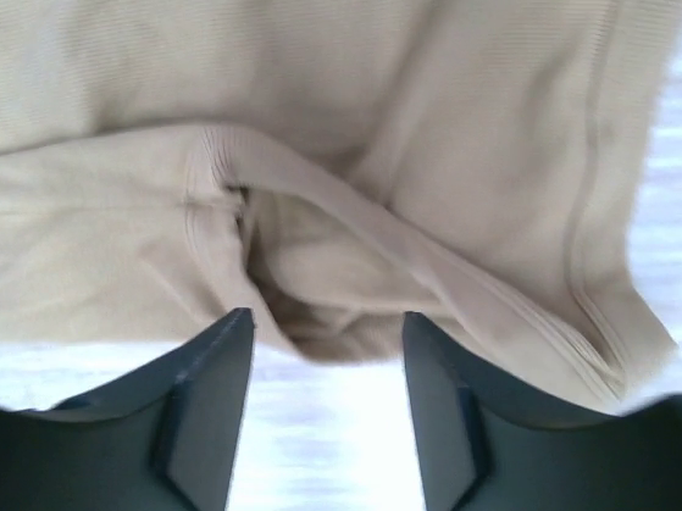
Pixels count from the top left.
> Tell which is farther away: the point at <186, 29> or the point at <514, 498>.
point at <186, 29>
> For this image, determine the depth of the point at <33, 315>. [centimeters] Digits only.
23.9
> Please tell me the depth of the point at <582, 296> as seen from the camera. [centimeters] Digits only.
20.4
